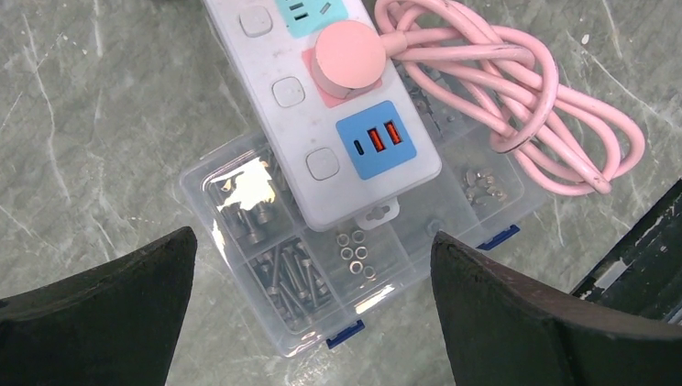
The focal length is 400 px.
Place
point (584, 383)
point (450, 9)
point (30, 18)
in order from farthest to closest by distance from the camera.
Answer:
point (30, 18)
point (450, 9)
point (584, 383)

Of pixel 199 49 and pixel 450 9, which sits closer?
pixel 450 9

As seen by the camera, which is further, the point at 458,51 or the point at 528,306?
the point at 458,51

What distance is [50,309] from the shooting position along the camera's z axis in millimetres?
73

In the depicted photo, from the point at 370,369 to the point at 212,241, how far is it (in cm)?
14.8

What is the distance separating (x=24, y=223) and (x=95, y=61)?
0.122 meters

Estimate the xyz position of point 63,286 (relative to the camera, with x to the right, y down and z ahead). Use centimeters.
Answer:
(-6.3, 2.1, 8.8)

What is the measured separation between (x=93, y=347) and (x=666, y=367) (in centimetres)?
10.0

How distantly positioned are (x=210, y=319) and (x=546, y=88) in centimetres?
25.6

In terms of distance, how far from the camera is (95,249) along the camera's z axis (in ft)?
0.880

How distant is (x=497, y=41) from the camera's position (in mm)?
208

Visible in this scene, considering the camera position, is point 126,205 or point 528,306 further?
point 126,205

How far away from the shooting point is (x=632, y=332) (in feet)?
0.191

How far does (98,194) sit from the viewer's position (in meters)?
0.269

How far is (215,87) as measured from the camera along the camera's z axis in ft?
0.912

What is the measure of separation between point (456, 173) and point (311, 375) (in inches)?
7.16

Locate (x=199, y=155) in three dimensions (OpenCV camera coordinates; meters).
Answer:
(-0.100, -0.027, 0.277)

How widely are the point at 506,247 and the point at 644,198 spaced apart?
0.120m

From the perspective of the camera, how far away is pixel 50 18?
264 millimetres

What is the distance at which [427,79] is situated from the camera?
0.231 metres

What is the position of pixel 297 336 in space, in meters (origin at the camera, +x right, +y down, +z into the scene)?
(-0.031, 0.102, 0.282)

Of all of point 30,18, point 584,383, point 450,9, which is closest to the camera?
point 584,383

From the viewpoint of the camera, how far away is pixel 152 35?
10.73 inches
